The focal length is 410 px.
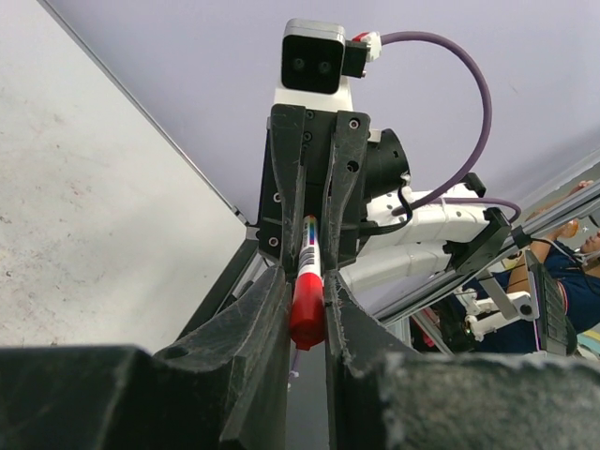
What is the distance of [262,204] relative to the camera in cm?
27.8

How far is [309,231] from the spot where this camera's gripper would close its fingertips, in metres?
0.08

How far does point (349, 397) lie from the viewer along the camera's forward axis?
0.148ft

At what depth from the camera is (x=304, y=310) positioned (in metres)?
0.13

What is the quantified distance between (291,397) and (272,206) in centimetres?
43.4

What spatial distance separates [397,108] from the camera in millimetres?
736

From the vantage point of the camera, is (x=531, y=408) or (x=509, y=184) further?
(x=509, y=184)

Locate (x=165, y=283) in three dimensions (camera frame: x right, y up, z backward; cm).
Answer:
(-18.1, -7.9, -55.5)

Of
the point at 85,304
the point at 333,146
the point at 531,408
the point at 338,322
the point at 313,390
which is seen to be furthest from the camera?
the point at 313,390

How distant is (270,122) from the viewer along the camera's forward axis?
26.4 centimetres

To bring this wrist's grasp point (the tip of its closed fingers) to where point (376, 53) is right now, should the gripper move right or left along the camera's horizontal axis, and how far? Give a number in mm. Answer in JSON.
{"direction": "right", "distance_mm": 55}

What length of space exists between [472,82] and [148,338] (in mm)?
653

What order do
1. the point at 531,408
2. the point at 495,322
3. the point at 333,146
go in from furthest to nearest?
1. the point at 495,322
2. the point at 333,146
3. the point at 531,408

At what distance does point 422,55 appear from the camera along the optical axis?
0.69 metres

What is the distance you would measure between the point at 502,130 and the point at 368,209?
18.18 inches

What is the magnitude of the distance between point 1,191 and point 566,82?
2.741ft

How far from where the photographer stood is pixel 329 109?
0.938ft

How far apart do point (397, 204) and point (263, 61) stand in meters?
0.46

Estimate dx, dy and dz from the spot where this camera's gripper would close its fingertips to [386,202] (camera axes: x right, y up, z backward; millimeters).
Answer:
(88, 41, -266)

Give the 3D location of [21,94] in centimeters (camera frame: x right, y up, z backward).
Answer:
(-36.6, 17.2, -54.8)

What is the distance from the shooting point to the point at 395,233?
44.5cm

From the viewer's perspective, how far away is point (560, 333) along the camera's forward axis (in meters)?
0.65

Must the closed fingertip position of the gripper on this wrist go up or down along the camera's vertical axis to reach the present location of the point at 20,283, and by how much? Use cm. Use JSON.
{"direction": "down", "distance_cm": 3.9}

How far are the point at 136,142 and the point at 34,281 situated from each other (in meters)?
0.33

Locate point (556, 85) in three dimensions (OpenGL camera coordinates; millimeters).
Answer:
(442, 240, -674)

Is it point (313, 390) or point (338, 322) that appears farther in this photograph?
point (313, 390)
